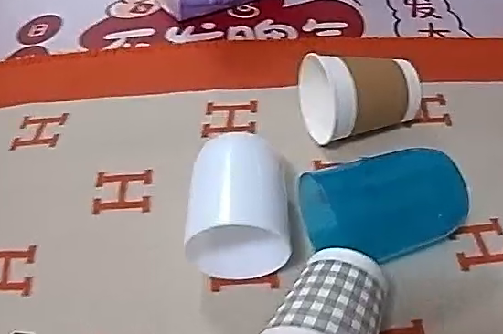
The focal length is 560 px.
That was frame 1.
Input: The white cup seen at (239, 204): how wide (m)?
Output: 0.068 meters
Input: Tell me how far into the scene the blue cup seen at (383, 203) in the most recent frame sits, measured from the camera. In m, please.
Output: 0.345 meters
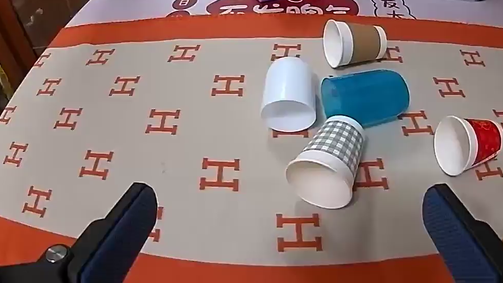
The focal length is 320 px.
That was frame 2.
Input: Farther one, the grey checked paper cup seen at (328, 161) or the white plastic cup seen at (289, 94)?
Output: the white plastic cup
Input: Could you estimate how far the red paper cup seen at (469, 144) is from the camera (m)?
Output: 0.309 meters
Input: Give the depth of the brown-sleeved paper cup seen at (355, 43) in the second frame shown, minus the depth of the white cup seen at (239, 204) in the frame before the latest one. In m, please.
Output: 0.107 meters
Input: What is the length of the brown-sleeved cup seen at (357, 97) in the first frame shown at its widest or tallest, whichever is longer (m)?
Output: 0.100 meters
